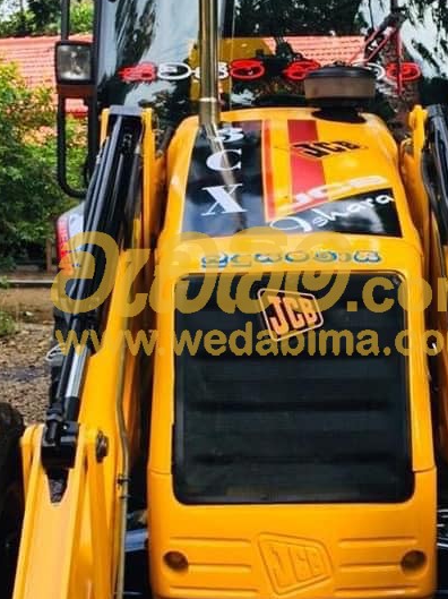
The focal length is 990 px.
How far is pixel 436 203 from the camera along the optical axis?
3115mm

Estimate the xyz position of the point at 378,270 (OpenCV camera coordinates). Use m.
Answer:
(0.45, -0.09, 2.88)

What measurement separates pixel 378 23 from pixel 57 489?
8.76ft

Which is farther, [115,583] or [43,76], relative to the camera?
[43,76]

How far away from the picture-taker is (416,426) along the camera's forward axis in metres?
2.78

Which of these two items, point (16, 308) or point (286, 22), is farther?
point (16, 308)

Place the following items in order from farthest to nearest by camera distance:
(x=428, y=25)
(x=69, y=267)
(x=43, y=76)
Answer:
(x=43, y=76) → (x=428, y=25) → (x=69, y=267)

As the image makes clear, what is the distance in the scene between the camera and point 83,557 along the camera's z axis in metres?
2.50

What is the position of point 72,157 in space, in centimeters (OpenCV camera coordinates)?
(-191, -179, 1264)

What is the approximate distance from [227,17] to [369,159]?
130 centimetres

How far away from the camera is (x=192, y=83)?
414cm

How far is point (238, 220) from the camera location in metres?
3.05

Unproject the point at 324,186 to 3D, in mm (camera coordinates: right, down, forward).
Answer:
(319, -360, 3145)

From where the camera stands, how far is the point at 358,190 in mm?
3118

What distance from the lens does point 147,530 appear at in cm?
288

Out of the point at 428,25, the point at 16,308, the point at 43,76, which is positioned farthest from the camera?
the point at 43,76

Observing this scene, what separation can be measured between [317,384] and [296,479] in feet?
0.91

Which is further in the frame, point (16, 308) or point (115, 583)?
point (16, 308)

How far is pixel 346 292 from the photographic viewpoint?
2867 millimetres

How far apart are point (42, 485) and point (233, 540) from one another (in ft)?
1.81

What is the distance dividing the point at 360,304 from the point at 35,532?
3.60ft

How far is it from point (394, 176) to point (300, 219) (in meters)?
0.40

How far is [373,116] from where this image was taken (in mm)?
3784
